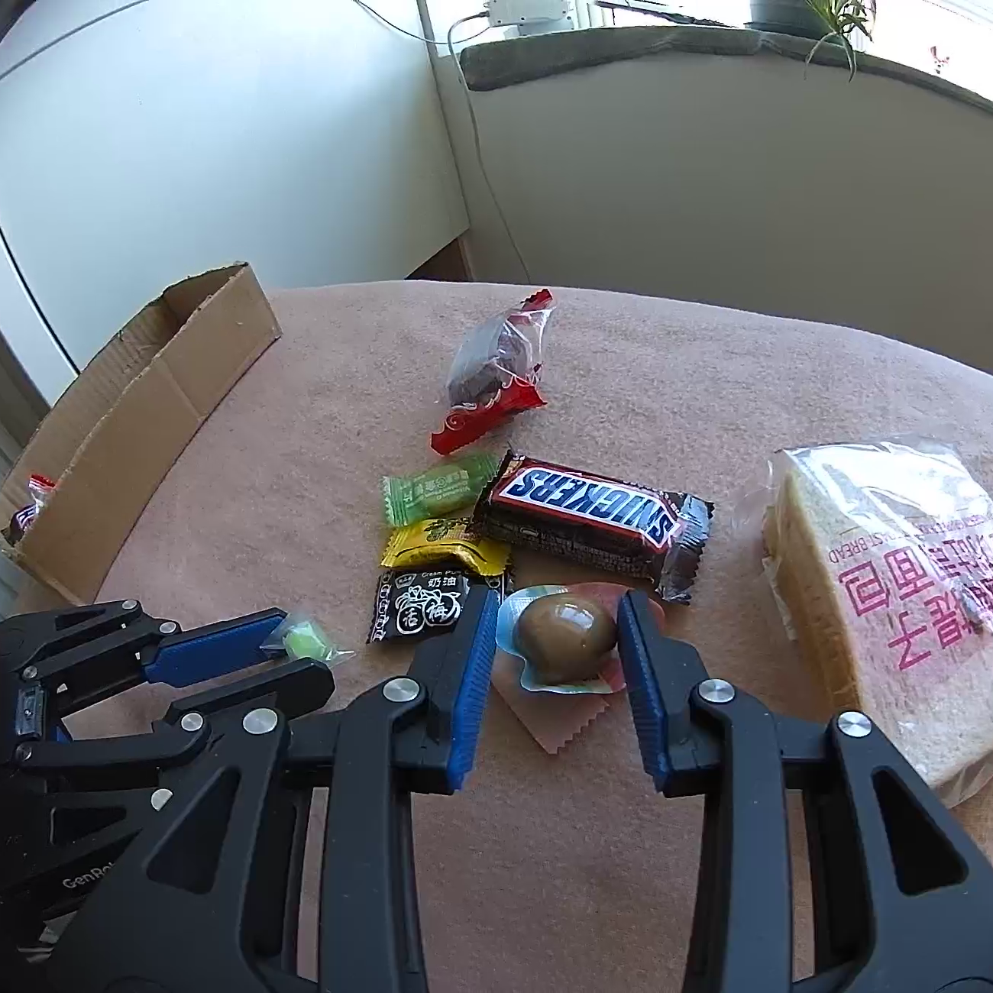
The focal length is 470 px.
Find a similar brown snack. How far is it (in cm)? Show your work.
Pixel: (564, 632)
Endpoints: (523, 611), (600, 660)
Apparent size = sqrt((600 - 523)^2 + (660 - 611)^2) = 91 px
Physical size: about 2.4 cm
Distance from the camera = focal length * physical size / apparent size = 470 * 2.4 / 91 = 12.4 cm
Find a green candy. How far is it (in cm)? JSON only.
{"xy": [454, 484], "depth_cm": 17.6}
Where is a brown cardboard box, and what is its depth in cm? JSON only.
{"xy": [182, 370], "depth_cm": 21.7}
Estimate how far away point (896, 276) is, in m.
0.458
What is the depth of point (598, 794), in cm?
10.6
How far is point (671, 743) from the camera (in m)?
0.070
